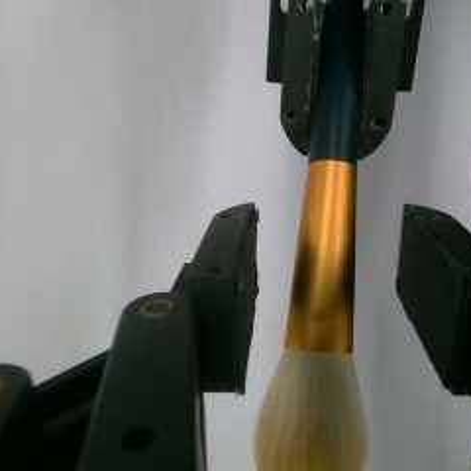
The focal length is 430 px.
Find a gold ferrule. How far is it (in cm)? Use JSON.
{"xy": [318, 326], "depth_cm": 9.8}
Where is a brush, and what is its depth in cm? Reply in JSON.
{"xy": [311, 434], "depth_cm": 9.1}
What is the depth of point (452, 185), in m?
0.234
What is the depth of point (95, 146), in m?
0.211
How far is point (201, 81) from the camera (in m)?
0.216
